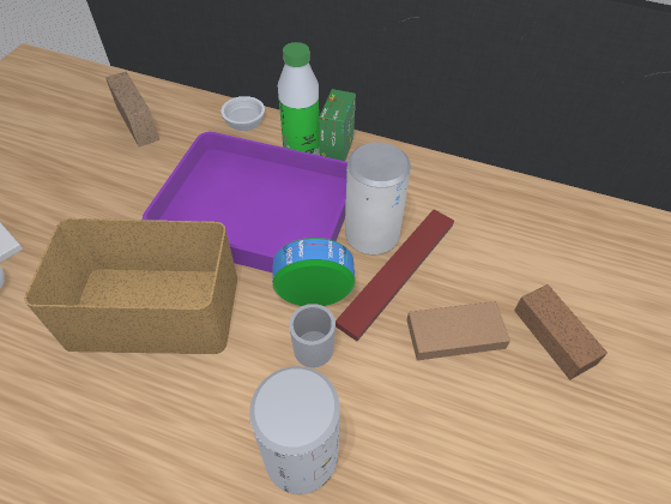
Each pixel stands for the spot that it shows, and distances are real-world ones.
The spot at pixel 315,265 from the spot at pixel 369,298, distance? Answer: 9.1 cm.
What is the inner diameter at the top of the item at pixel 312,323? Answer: 3.7 cm.
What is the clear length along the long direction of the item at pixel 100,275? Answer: 16.1 cm.
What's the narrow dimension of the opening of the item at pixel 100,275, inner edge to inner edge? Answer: 9.8 cm.
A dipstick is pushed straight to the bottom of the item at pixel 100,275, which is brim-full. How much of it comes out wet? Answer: 8.6 cm.
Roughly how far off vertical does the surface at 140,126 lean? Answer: 0 degrees.
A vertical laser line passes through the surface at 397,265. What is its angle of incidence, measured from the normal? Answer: 0 degrees.
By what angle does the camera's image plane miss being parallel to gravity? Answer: 53 degrees.
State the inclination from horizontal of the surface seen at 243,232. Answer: 0 degrees.
